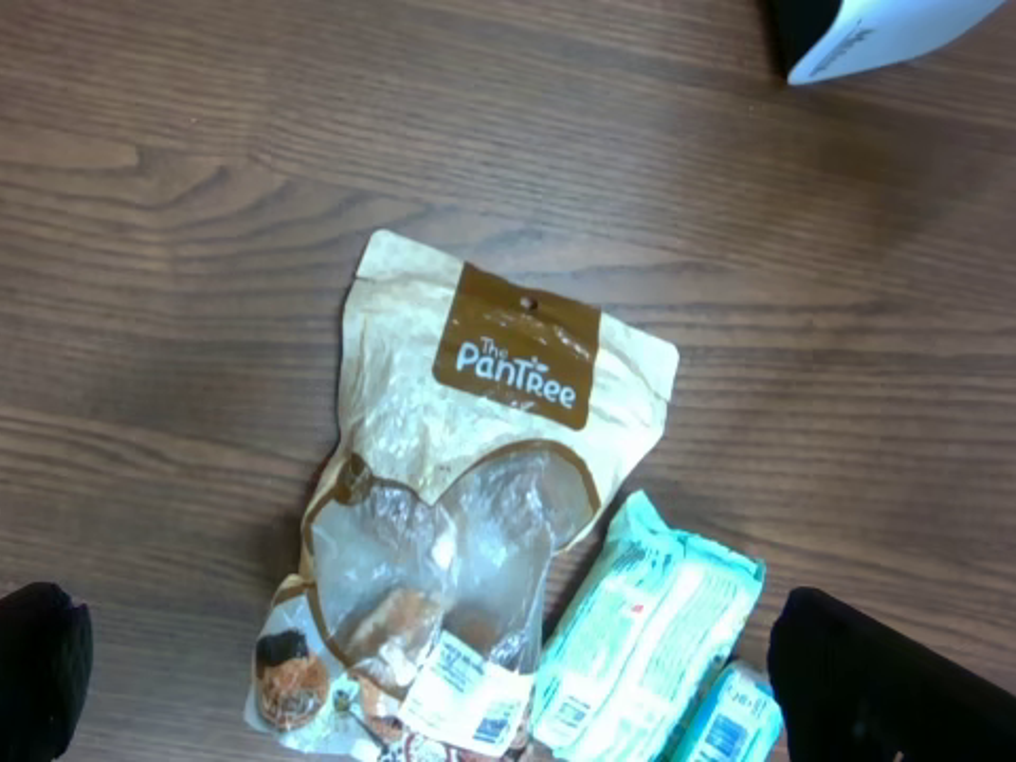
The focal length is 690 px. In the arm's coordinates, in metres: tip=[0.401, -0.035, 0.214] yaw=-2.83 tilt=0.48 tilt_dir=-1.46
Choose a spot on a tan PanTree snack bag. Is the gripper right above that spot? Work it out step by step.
Tan PanTree snack bag: at (506, 388)
Going straight down, the gripper lands at: (358, 467)
Gap right in the image ≈ 0.061 m
Gap up in the image ≈ 0.033 m
Image right, in the arm's axes = (cos(yaw), sin(yaw)) = (cos(-2.83), sin(-2.83)) = (-0.952, -0.307)
Image up, in the arm's axes = (-sin(yaw), cos(yaw)) = (0.307, -0.952)
Move = gap right × image right + gap up × image up = 0.061 × (-0.952, -0.307) + 0.033 × (0.307, -0.952) = (-0.048, -0.050) m
Goal = tip + move = (0.401, -0.035) + (-0.048, -0.050) = (0.353, -0.085) m
Length of the move = √((-0.048)² + (-0.050)²) = 0.069 m
Lined up (within 0.02 m)? 0.069 ≥ 0.02, so no
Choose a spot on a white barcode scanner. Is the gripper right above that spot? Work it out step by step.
White barcode scanner: at (841, 34)
Going straight down, the gripper lands at: (358, 467)
Gap right in the image ≈ 0.201 m
Gap up in the image ≈ 0.185 m
Image right, in the arm's axes = (cos(yaw), sin(yaw)) = (cos(-2.83), sin(-2.83)) = (-0.952, -0.307)
Image up, in the arm's axes = (-sin(yaw), cos(yaw)) = (0.307, -0.952)
Move = gap right × image right + gap up × image up = 0.201 × (-0.952, -0.307) + 0.185 × (0.307, -0.952) = (-0.135, -0.238) m
Goal = tip + move = (0.401, -0.035) + (-0.135, -0.238) = (0.266, -0.273) m
Length of the move = √((-0.135)² + (-0.238)²) = 0.274 m
Lined up (within 0.02 m)? 0.274 ≥ 0.02, so no
